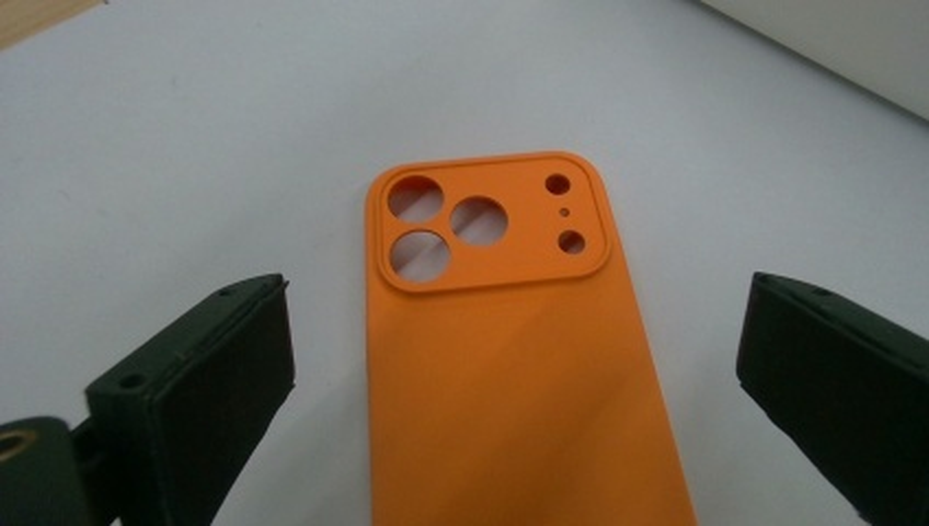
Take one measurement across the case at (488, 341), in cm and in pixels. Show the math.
Real size ≈ 7.5 cm
Endpoints: (369, 345), (645, 338)
Size in the image = √((645 − 369)² + (345 − 338)²) = 276 px
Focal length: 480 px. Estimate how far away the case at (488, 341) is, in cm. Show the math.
Depth = focal length × real size ÷ size in the image = 480 × 7.5 ÷ 276 = 13.0 cm
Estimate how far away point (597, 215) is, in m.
0.144
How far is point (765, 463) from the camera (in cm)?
12.4
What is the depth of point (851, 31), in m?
0.165
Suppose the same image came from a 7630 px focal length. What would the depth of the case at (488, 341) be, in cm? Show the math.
Depth = focal length × real size ÷ size in the image = 7630 × 7.5 ÷ 276 = 207.3 cm
